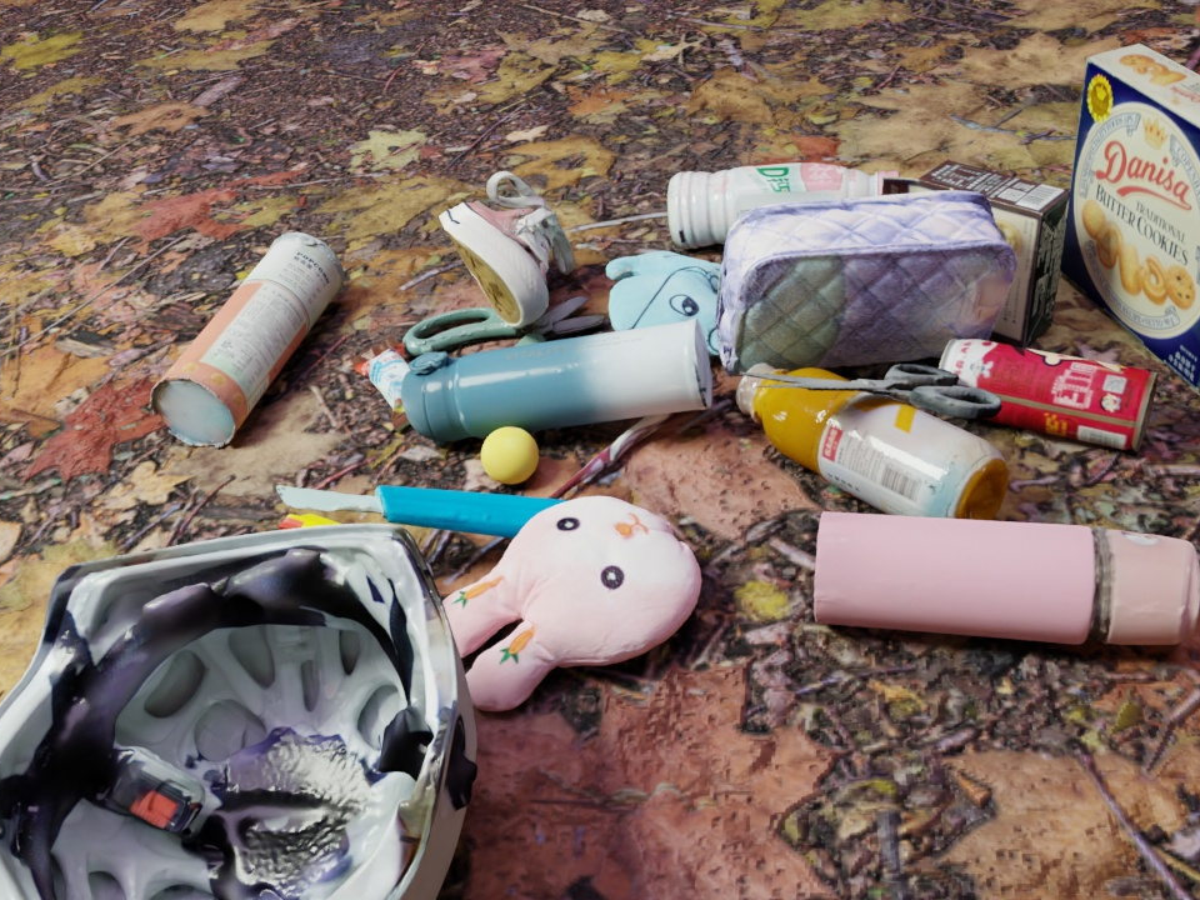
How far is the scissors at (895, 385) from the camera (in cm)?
70.9
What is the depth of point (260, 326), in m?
0.909
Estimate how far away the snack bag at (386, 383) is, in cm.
90.5
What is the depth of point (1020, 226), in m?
0.835
